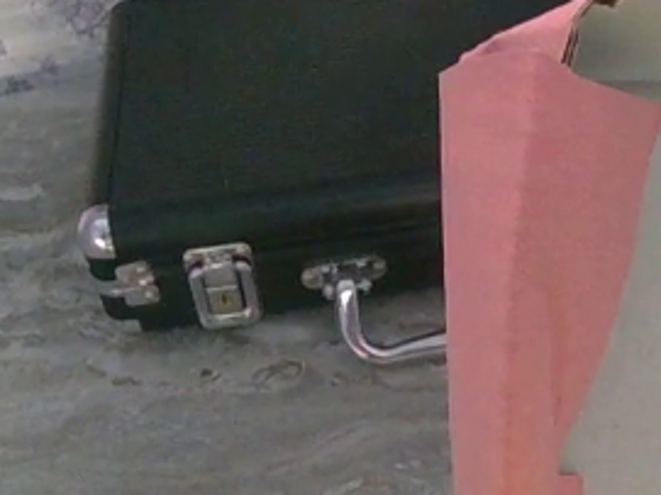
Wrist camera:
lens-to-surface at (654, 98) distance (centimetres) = 9.9
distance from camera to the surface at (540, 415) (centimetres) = 8.0
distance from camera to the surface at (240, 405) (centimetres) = 39.6
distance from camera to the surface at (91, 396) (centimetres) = 41.1
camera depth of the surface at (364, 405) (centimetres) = 38.8
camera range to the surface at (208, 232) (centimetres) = 39.1
